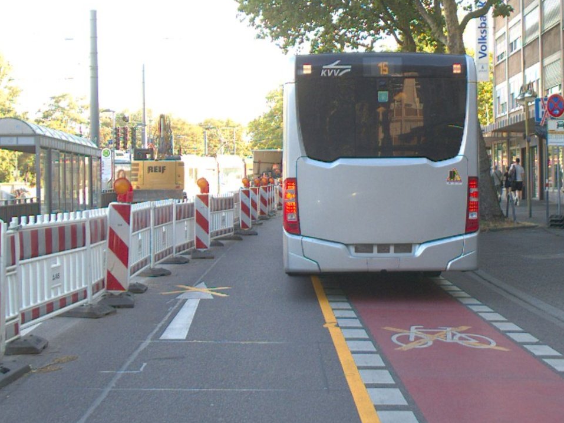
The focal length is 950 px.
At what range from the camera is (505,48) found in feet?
164

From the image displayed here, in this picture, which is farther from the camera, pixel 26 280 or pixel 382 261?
pixel 382 261

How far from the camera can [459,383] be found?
23.5 feet

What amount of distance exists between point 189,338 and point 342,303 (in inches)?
116

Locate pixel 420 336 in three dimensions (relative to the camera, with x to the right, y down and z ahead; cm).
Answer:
(137, 118, 938)

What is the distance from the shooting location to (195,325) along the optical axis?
10050 millimetres

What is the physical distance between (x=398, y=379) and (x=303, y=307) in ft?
13.1

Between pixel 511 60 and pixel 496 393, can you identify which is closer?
pixel 496 393

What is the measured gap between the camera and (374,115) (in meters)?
11.5

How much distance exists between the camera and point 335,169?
11544mm

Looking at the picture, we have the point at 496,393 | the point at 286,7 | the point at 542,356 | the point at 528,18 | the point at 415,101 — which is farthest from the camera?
the point at 528,18

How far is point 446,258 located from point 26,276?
513cm

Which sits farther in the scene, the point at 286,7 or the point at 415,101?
the point at 286,7

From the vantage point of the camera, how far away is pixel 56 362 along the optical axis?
808 centimetres

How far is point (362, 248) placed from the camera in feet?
38.2

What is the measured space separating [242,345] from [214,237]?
12796 millimetres

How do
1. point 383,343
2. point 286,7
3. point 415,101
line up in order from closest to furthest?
point 383,343 → point 415,101 → point 286,7

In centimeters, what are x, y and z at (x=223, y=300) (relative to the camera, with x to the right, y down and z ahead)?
(-73, 106, 1202)

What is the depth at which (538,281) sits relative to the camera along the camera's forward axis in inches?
553

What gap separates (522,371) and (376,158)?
431 centimetres

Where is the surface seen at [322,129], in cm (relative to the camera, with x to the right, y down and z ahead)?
(49, -96, 1156)

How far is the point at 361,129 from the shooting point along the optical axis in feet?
37.9

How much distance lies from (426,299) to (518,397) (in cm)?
537
